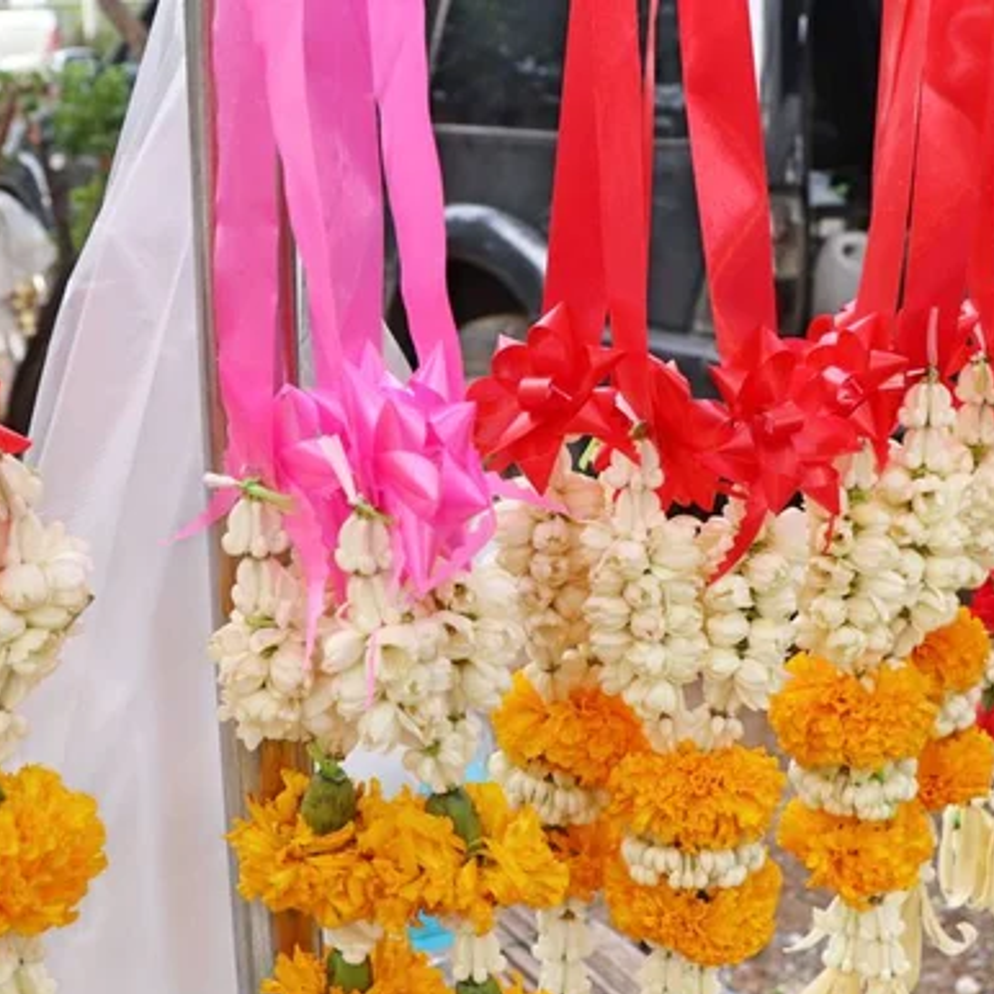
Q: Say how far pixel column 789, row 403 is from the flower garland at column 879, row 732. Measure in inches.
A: Roughly 3.8 in.
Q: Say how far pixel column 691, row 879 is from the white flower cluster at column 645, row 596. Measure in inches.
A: Roughly 3.2 in.
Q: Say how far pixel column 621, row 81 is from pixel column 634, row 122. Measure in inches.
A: Roughly 0.4 in.
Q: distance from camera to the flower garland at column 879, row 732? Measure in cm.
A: That's 63.5 cm.
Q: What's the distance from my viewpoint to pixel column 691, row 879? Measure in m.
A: That's 0.622 m.
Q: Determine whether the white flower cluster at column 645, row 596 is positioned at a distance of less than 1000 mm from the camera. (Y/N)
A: Y
